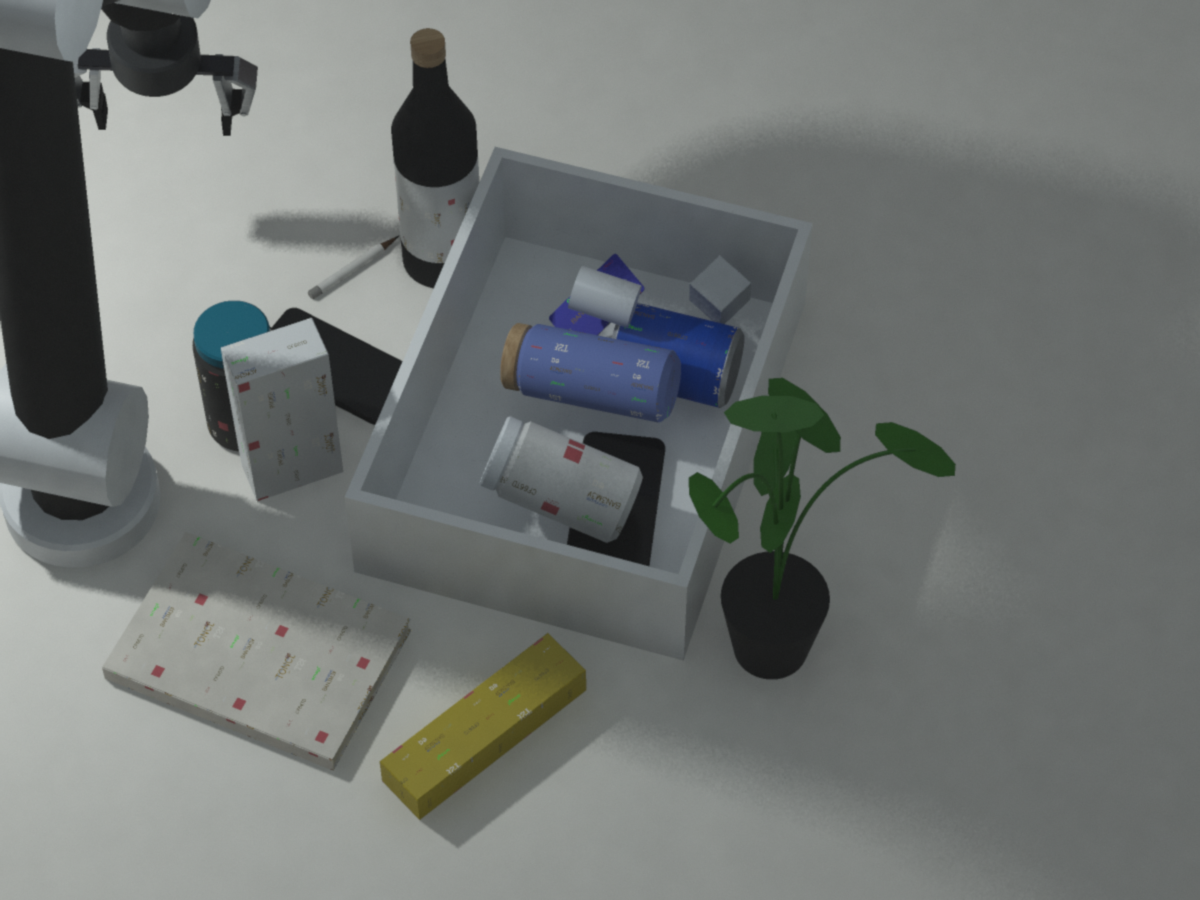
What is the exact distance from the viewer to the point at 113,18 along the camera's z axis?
246.2 cm

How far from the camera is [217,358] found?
257.4 cm

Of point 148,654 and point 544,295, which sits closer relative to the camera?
point 148,654

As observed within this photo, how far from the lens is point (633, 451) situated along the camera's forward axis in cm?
267.3

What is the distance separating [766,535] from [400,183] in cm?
53.0

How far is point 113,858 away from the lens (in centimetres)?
246.5

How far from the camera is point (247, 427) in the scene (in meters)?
2.565

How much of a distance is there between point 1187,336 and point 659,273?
19.33 inches

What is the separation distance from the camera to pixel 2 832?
247.8cm

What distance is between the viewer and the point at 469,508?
2653 mm

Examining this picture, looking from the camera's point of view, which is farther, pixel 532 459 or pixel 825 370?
pixel 825 370

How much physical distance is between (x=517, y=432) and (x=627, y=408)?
111mm

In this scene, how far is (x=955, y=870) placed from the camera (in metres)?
2.459

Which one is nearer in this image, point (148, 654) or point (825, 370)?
point (148, 654)

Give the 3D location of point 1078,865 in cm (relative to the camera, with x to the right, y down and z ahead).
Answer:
(39.3, 34.1, 246.1)

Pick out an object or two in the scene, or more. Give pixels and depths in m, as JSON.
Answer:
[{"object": "box", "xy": [283, 408], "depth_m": 2.564}, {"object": "cylinder", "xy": [604, 296], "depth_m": 2.643}]

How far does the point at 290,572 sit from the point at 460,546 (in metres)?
0.168

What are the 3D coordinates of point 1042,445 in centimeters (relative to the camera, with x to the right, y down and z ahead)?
(39.8, -0.4, 269.4)
